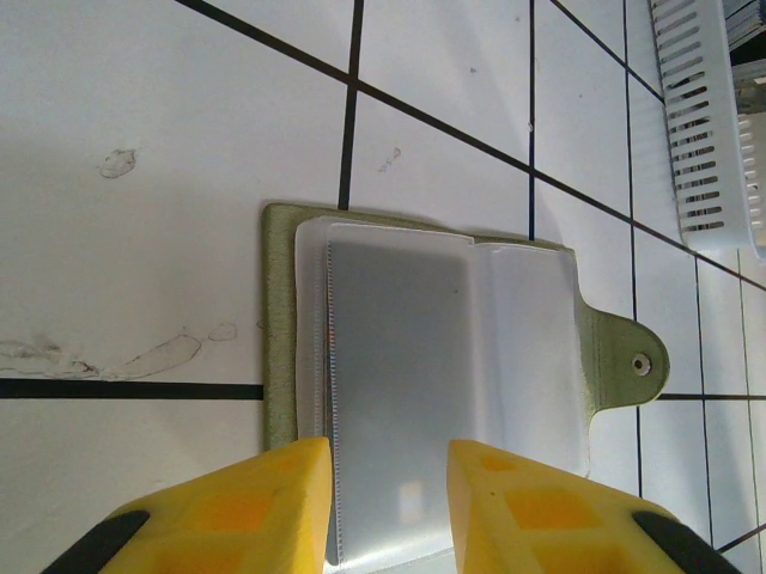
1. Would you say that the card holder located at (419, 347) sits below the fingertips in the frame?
no
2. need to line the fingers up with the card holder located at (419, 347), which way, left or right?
right
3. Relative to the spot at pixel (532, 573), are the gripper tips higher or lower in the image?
higher
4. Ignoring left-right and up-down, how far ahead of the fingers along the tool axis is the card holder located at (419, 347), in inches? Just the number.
2.1
